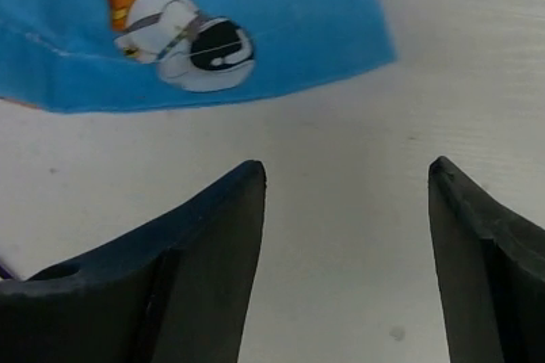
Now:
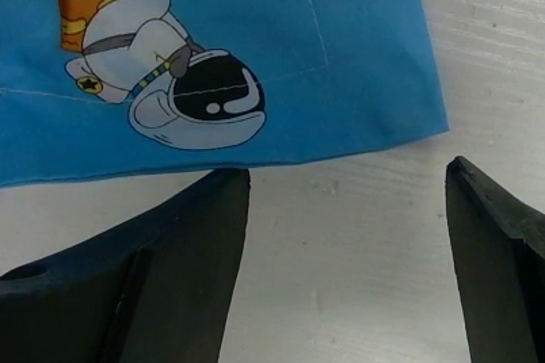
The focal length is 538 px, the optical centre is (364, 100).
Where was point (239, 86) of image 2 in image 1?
[235, 42]
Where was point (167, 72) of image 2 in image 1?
[184, 38]
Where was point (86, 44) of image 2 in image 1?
[128, 25]
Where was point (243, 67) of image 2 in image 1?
[238, 28]
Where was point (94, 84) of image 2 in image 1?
[133, 52]
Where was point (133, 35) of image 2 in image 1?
[160, 15]
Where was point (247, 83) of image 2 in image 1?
[241, 40]
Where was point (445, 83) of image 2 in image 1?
[394, 24]
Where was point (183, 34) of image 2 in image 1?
[195, 9]
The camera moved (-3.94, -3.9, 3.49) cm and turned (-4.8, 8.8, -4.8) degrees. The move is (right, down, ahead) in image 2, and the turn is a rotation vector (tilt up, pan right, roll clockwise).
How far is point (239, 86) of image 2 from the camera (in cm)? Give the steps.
In image 1: (235, 42)
Lens distortion: small
Without the rotation = (235, 42) rotated by (4.8, -8.8, 4.8) degrees = (149, -23)
Disparity in y = -23 − 86 = -109 px
Pixels from centre = -23 − 100 = -123 px
Depth = (focal length × move down − pixels from centre × move ahead) / disparity = (538 × (-3.9) − (-123) × 3.49) / (-109) = (-2098.2 − (-429.27)) / (-109) = -1668.93 / (-109) = 15.3 cm
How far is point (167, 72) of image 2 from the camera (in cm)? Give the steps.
In image 1: (184, 38)
Lens distortion: small
Without the rotation = (184, 38) rotated by (4.8, -8.8, 4.8) degrees = (91, -34)
Disparity in y = -34 − 72 = -106 px
Pixels from centre = -34 − 100 = -134 px
Depth = (focal length × move down − pixels from centre × move ahead) / disparity = (538 × (-3.9) − (-134) × 3.49) / (-106) = (-2098.2 − (-467.66)) / (-106) = -1630.54 / (-106) = 15.4 cm
